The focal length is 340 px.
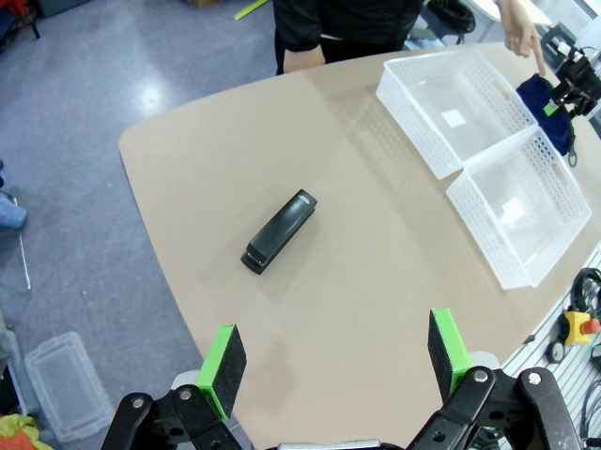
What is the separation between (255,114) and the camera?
510 millimetres

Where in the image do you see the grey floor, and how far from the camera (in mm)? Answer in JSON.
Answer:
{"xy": [142, 66], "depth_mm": 1637}

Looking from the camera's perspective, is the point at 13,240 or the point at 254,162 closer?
the point at 254,162

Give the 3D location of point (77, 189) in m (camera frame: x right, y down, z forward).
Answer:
(-1.027, -0.185, 1.324)

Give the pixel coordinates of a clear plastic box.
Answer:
(61, 388)

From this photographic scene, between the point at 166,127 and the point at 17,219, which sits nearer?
the point at 166,127

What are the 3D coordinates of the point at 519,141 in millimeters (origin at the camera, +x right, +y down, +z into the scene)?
(421, -172, 547)

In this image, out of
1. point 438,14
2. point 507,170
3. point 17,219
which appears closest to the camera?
point 507,170

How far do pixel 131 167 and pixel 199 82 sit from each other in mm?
1429

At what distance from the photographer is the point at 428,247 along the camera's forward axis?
0.486 m

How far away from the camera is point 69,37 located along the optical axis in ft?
5.410

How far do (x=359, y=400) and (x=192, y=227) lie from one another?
312 millimetres

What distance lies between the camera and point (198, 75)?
65.62 inches

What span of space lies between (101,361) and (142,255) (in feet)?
1.531

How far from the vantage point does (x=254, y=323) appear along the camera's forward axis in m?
0.405

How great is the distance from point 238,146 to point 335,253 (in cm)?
20.9

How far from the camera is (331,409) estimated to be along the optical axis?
0.383 meters

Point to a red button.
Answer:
(594, 325)

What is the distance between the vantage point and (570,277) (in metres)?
0.530

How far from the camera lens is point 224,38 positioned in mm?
1797
